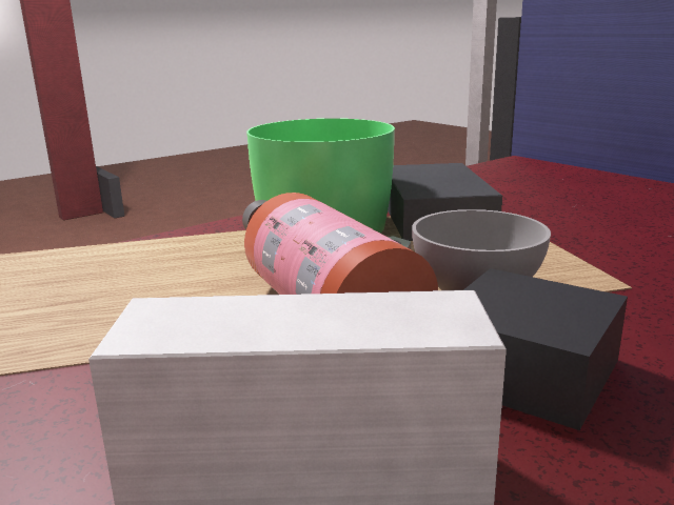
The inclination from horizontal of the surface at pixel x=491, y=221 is 83°.
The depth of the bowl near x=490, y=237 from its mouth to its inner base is 0.038 meters.
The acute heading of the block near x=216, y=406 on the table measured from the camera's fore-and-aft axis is 90°.
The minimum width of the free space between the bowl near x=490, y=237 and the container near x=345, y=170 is 0.081 meters.
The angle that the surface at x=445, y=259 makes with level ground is 82°.
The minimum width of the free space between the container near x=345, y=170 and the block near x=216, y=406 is 0.255 meters.
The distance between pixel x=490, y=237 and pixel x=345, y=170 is 0.126 meters.
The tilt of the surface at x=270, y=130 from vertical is 0°.
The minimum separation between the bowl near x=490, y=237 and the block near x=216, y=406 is 0.123 meters.
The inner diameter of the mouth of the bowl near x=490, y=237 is 0.086 meters.
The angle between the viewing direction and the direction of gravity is 70°.
